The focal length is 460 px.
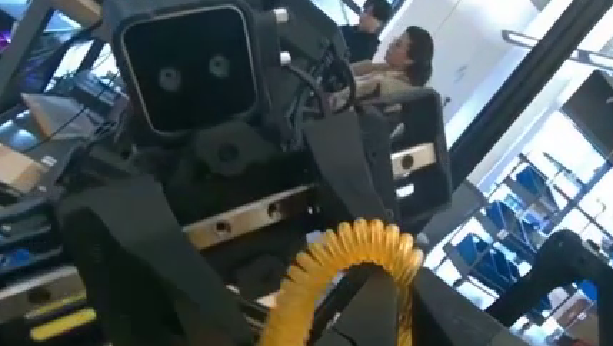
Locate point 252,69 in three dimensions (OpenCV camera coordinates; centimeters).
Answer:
(-2.1, -4.0, 19.0)

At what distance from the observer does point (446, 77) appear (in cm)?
437.8

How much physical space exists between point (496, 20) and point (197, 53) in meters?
4.599

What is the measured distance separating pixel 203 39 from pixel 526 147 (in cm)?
473.1

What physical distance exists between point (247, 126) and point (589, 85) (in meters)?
4.871

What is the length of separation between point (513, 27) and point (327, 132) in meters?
4.636

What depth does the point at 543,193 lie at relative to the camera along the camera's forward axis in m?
4.380

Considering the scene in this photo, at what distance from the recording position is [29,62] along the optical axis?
6.503 feet

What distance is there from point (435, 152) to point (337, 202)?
0.217 feet

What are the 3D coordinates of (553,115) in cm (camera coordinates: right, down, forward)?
(238.5, -56.5, 425.5)

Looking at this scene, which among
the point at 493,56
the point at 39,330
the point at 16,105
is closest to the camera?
the point at 39,330

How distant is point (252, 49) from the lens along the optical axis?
18.7 cm

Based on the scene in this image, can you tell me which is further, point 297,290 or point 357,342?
point 297,290

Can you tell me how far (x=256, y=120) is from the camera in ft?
0.656

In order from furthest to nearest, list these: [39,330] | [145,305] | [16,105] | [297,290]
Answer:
1. [16,105]
2. [39,330]
3. [145,305]
4. [297,290]

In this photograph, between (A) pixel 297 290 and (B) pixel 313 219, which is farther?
(B) pixel 313 219

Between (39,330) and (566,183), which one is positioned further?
(566,183)

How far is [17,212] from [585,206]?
16.731 feet

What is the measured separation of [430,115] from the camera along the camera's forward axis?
0.196 meters

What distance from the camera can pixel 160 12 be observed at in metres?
0.169

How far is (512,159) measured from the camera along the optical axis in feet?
14.420

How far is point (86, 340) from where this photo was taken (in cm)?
16.7

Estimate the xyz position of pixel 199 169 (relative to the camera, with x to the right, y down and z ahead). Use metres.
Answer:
(-0.040, -0.001, 0.183)
